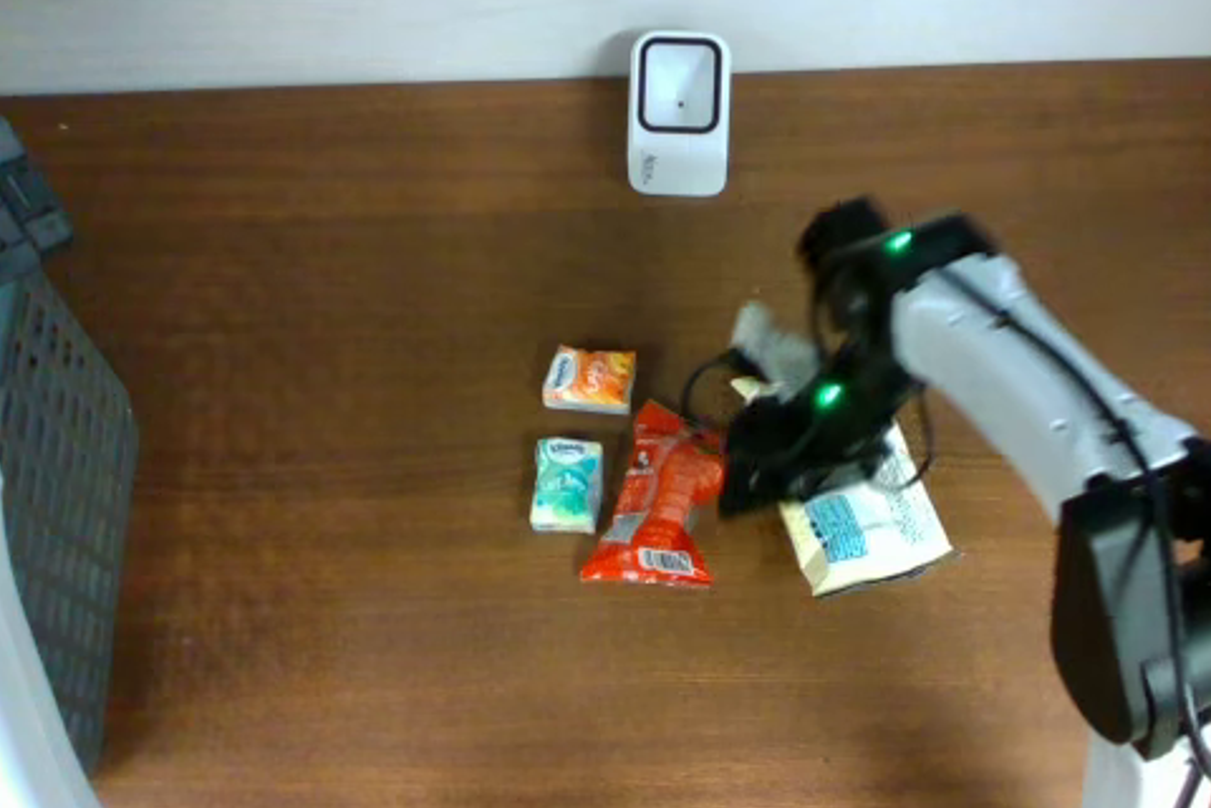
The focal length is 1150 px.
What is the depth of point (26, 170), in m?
0.56
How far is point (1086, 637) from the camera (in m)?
0.51
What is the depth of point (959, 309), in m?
0.60
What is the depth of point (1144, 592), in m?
0.48
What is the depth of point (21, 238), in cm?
55.5
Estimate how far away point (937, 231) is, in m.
0.65
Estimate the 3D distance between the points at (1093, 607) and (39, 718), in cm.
41.3
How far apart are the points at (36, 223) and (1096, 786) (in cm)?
62.2
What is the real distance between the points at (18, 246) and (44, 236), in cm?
2.4
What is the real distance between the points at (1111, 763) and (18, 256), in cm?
59.7
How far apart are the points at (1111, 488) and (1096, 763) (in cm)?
19.8
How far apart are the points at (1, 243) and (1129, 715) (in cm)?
56.5
